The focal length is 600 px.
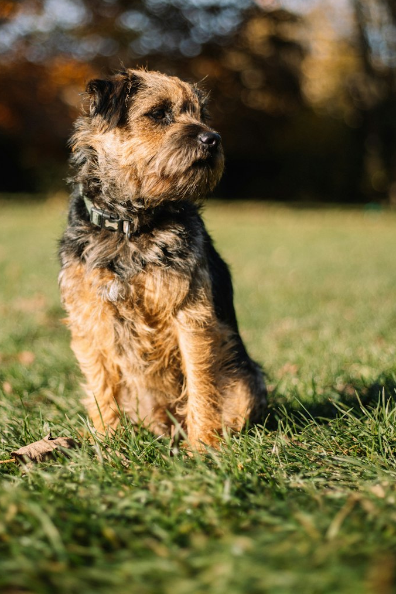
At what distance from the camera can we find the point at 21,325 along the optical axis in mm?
5635

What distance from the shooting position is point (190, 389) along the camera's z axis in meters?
3.28

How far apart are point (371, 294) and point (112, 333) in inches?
206

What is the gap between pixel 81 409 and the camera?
11.8 ft

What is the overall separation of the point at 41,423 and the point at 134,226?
1155mm

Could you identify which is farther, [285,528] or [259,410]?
[259,410]

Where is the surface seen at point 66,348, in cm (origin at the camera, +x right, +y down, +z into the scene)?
(-110, 43, 501)

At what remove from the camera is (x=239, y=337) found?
11.9 feet

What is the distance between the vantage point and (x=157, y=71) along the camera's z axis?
393cm

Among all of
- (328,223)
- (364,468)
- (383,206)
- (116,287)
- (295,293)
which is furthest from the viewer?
(383,206)

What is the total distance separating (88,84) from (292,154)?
93.5 feet

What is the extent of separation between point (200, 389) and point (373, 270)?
288 inches

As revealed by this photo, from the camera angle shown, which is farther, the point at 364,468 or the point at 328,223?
the point at 328,223

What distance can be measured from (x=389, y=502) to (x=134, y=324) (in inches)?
60.4

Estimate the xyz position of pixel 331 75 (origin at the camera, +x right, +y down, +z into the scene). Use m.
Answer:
(7.89, -13.11, 35.20)

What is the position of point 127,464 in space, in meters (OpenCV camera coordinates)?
(-0.31, 0.72, 2.64)

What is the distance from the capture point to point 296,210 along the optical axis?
948 inches

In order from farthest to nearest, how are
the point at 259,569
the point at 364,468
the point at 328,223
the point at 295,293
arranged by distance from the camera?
1. the point at 328,223
2. the point at 295,293
3. the point at 364,468
4. the point at 259,569

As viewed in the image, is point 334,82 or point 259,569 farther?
point 334,82

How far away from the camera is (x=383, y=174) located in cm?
2795

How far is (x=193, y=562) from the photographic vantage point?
1.77m

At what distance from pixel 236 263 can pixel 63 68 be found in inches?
888

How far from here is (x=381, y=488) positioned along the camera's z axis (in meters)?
2.32
